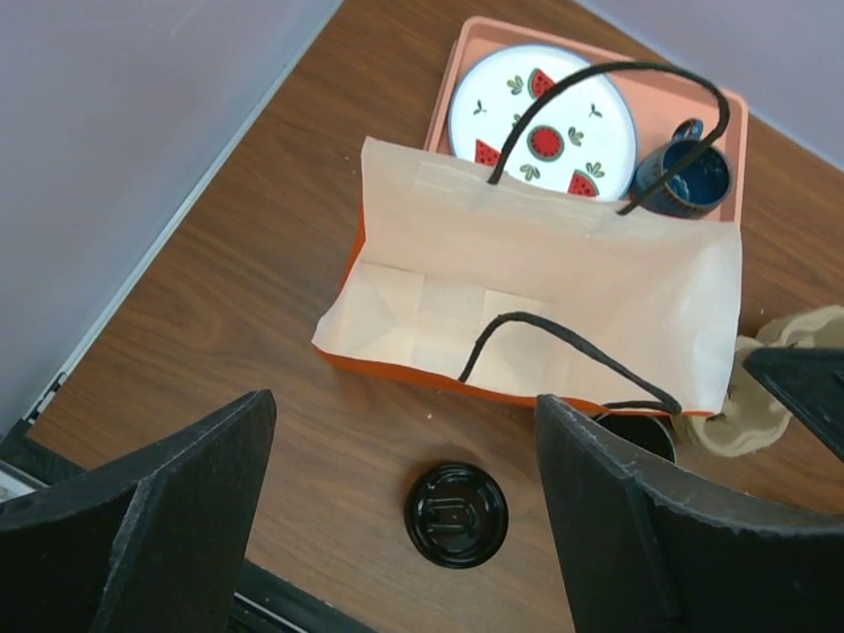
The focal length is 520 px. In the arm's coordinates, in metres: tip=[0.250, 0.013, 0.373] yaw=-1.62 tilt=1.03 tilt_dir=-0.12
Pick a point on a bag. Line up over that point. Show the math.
Bag: at (476, 267)
Where the gripper would land: (369, 413)
Error right in the image: about 0.087 m
Error up in the image: about 0.126 m
Image right, in the arm's axes = (cos(yaw), sin(yaw)) = (cos(-1.62), sin(-1.62)) = (-0.049, -0.999)
Image up, in the arm's axes = (-sin(yaw), cos(yaw)) = (0.999, -0.049)
Move = error right * image right + error up * image up = 0.087 * (-0.049, -0.999) + 0.126 * (0.999, -0.049) = (0.122, -0.093) m
Goal = tip + move = (0.250, 0.013) + (0.122, -0.093) = (0.372, -0.080) m
Length of the move = sqrt(0.122^2 + (-0.093)^2) = 0.153 m
Lined up before moving (within 0.02 m)? 0.153 >= 0.02, so no
